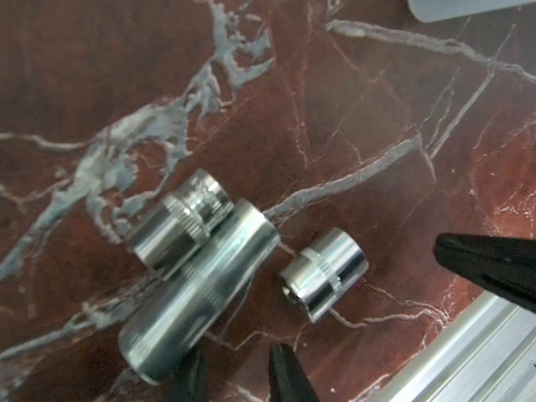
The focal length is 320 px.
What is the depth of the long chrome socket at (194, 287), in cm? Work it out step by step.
Real size ≈ 1.5 cm
Opposite edges: (178, 273), (221, 313)
Size in pixels = √((221 - 178)² + (313 - 273)²) = 59 px
Distance from the camera = focal length · real size / size in pixels = 320 · 1.5 / 59 = 8.1 cm
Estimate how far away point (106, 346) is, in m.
0.088
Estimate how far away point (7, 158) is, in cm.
7.4
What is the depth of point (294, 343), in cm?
11.5
